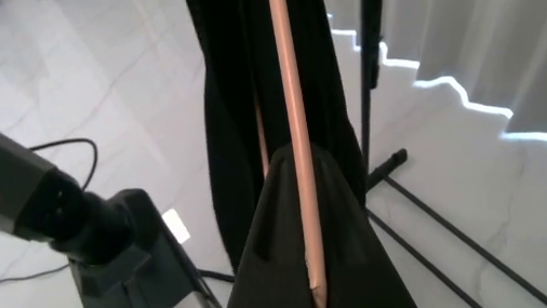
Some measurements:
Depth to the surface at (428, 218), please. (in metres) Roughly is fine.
1.10 m
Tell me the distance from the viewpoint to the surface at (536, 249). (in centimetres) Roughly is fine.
99 cm
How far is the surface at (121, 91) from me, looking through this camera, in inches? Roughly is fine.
70 in
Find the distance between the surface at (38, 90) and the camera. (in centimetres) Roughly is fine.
194 cm
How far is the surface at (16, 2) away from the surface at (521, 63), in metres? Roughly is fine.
3.36 m
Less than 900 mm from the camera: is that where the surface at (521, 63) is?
nope
